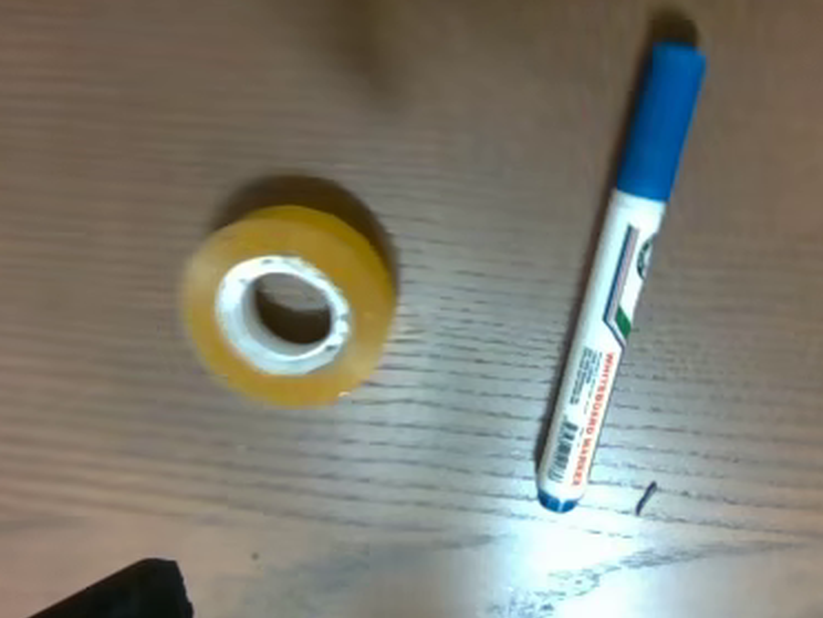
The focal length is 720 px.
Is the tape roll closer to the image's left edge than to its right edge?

yes

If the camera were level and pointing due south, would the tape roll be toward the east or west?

east

